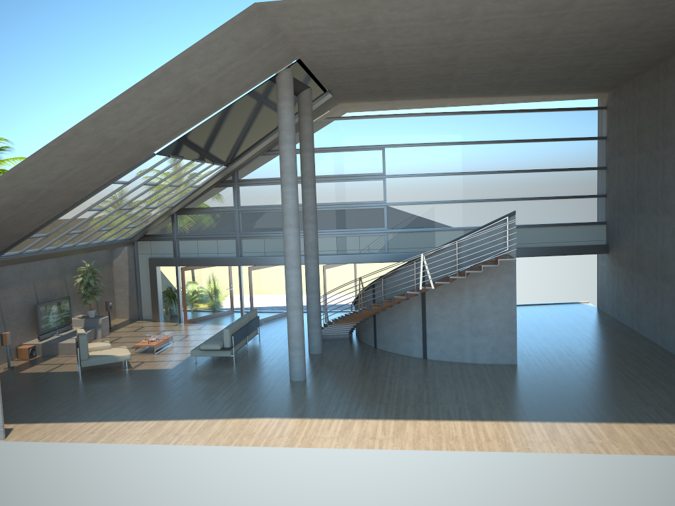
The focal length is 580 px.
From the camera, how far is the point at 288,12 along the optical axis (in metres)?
9.56

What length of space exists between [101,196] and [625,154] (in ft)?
47.8

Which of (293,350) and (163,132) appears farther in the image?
(293,350)

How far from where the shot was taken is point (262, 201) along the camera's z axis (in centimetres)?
1950

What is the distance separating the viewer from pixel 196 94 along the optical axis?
1130cm

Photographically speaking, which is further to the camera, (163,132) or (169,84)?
(163,132)

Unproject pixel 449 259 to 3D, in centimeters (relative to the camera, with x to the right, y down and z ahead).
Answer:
(268, 15, 1403)

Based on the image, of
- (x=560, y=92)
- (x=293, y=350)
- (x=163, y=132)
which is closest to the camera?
(x=163, y=132)

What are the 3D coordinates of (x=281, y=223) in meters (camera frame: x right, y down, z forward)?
(-1.87, -1.00, 19.45)

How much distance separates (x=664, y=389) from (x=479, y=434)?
4.59 meters

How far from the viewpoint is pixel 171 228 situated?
2049 centimetres

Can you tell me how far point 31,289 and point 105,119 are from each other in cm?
906

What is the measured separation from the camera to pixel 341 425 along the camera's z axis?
34.4 ft

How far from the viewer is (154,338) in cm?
1700

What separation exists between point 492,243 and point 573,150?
736 cm

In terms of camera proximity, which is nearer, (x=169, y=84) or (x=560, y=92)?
(x=169, y=84)

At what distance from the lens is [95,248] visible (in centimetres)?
1832

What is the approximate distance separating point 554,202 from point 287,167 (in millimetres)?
10322

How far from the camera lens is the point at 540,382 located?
12463 millimetres

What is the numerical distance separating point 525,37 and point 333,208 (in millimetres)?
8867

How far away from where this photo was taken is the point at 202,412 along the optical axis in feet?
37.4

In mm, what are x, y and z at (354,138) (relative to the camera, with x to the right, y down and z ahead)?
(543, -3695, 18884)

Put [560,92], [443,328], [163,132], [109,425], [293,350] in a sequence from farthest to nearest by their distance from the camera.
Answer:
1. [560,92]
2. [443,328]
3. [293,350]
4. [163,132]
5. [109,425]
